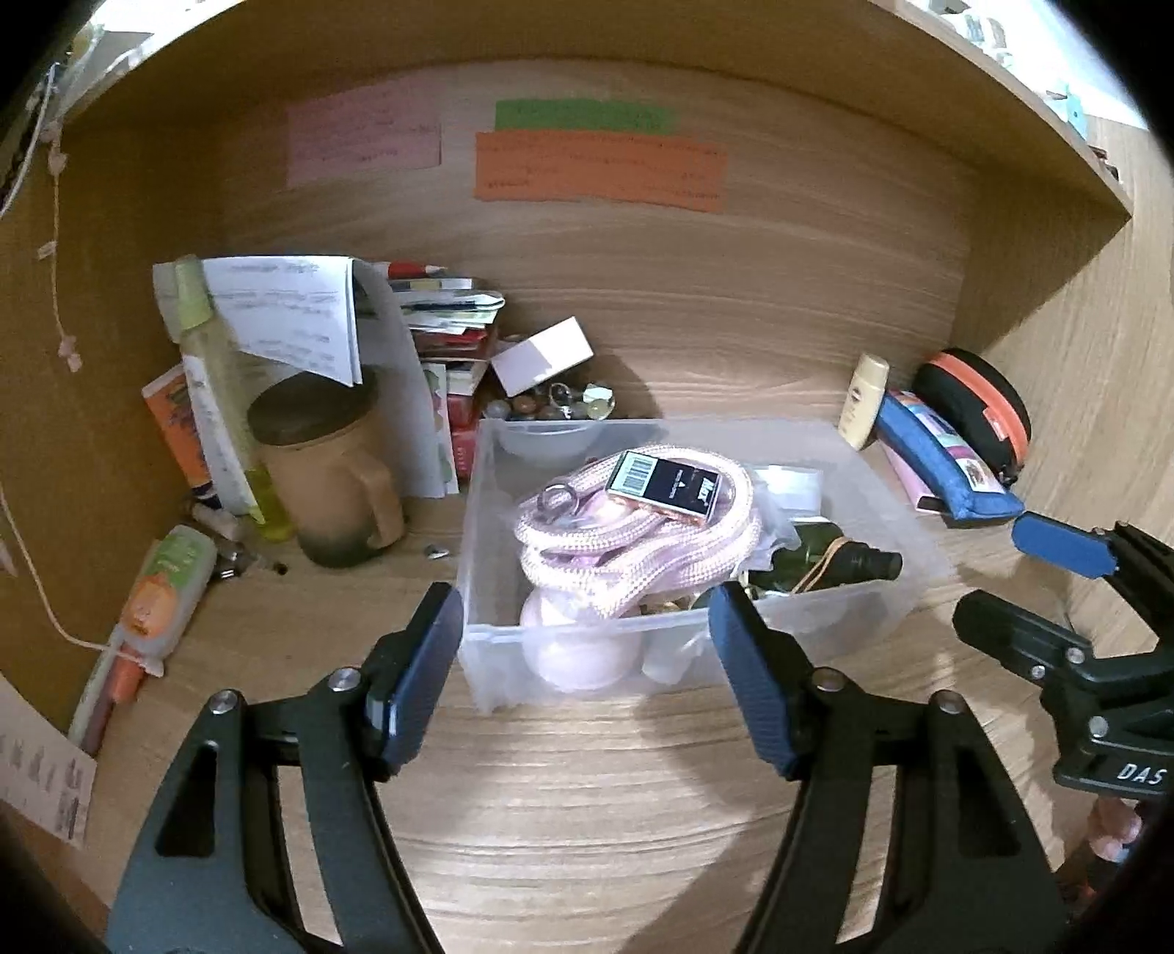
- If the photo were rotated 90 degrees clockwise, would the dark green bottle at pixel <807, 553> appear below or above the green strip?
A) above
B) below
- B
- Suppose you stand behind the camera facing the same way. Which shoulder, left or right, is the tan mug farther from?
A) right
B) left
- A
- If the pink note tows the dark green bottle at pixel <807, 553> behind it, which way is the pair heading in the image, left or right?
A) right
B) left
- B
- If a robot correctly reported which side of the tan mug the black card at pixel <672, 486> is on, what did it report, left or right?
A) right
B) left
- A
- For an arm entering from the right edge of the camera's view, which of the pink note or the black card at pixel <672, 486> is first in line?
A) the pink note
B) the black card
- B
